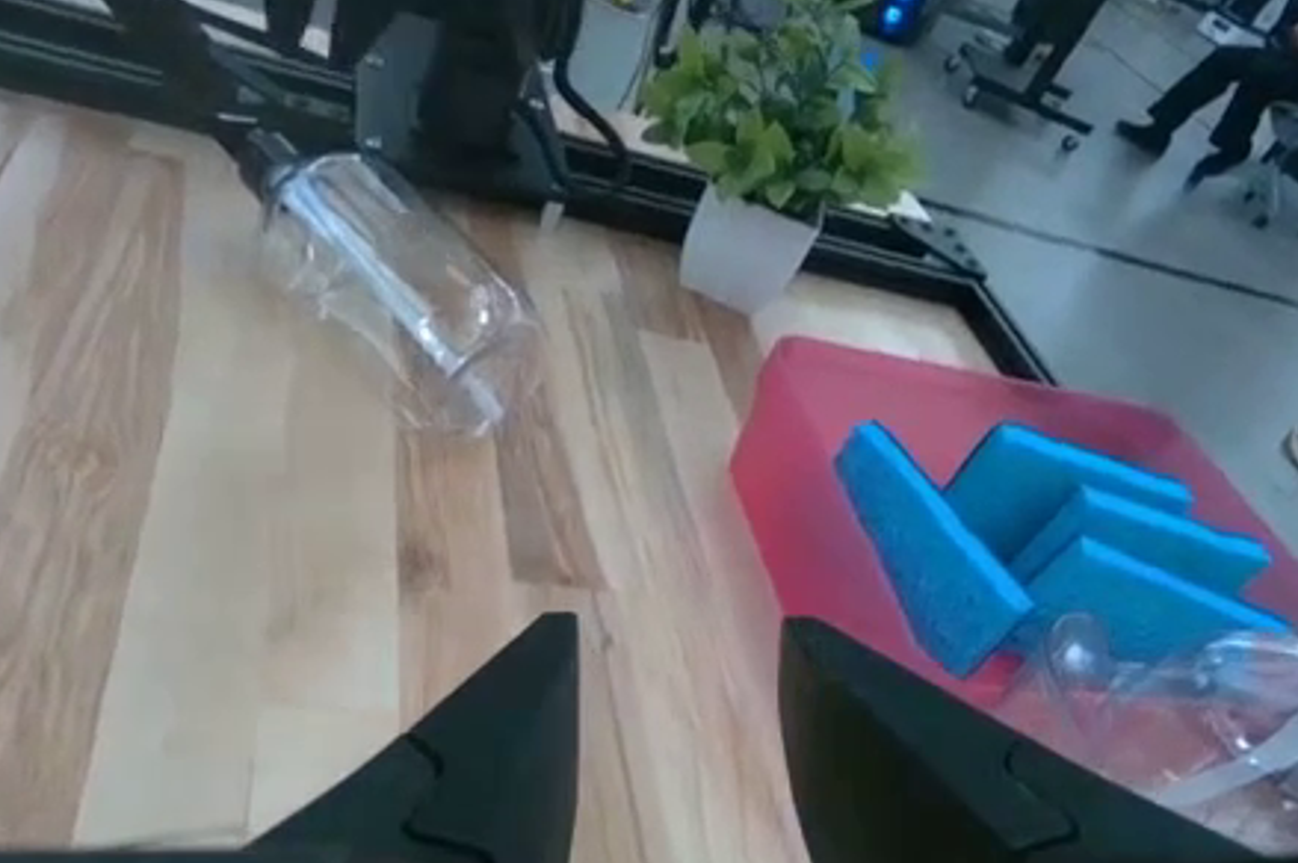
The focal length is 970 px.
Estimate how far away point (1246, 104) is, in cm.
426.3
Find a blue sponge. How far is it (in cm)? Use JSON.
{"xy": [1018, 474], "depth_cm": 45.0}
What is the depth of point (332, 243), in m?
0.409
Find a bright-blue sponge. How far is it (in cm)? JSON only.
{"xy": [1210, 557], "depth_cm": 43.4}
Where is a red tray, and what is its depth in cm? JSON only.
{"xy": [835, 385], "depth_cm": 44.3}
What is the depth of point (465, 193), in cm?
55.6
